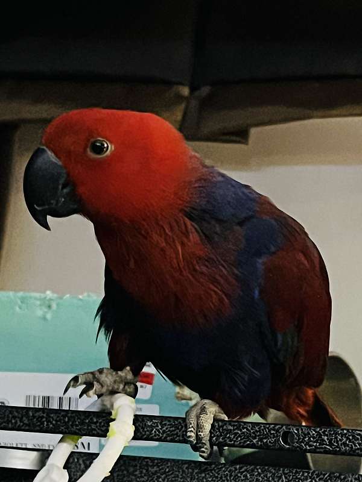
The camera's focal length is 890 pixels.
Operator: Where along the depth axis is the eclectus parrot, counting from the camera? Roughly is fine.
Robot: I'd say 18 inches.
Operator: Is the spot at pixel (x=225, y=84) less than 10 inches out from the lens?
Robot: nope
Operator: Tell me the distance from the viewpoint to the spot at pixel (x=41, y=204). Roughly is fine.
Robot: 18 inches or so.
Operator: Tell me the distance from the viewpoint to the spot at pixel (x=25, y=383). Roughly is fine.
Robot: It's roughly 24 inches from the lens.
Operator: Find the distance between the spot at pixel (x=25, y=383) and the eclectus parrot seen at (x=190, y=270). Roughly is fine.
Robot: Looks like 8 inches.
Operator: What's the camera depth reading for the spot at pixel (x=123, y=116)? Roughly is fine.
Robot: Estimated at 18 inches.
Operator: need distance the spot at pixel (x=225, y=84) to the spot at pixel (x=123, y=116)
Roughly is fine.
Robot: That's roughly 7 inches.
